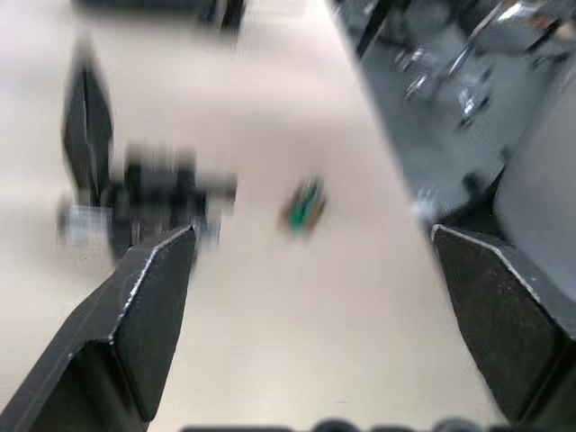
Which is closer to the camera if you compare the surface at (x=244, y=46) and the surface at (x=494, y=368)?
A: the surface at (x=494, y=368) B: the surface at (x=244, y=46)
A
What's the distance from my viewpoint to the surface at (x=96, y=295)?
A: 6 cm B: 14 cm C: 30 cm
A
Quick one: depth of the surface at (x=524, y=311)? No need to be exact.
7 cm
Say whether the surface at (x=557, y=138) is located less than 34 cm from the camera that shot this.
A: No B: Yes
B
